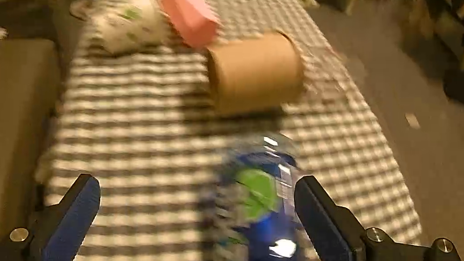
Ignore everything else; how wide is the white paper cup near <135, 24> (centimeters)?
8.6 centimeters.
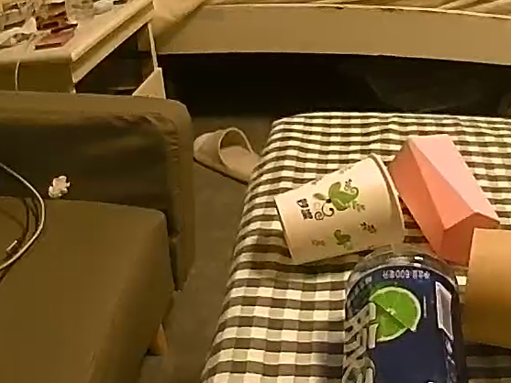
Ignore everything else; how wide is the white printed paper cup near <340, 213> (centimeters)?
5.8 centimeters.
